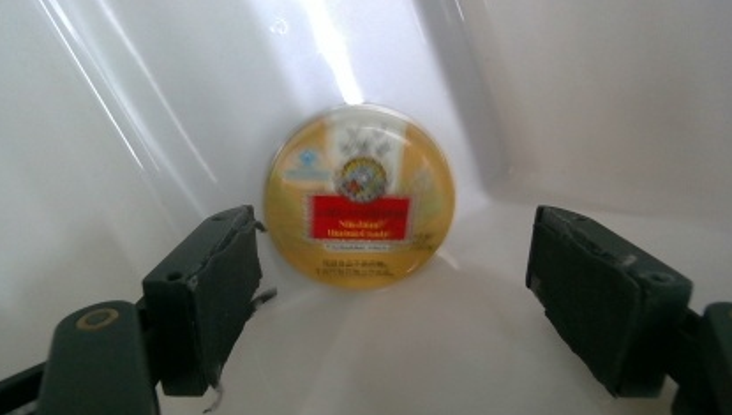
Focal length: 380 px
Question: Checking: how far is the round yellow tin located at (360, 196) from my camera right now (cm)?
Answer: 14.0 cm.

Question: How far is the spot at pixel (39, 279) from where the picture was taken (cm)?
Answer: 15.1 cm.

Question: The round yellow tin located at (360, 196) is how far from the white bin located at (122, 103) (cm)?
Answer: 10.0 cm.

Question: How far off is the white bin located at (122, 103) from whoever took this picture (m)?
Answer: 0.147 m.

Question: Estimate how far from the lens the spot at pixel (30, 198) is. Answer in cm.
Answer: 14.6 cm.

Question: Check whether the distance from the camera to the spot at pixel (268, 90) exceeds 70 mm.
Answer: Yes.

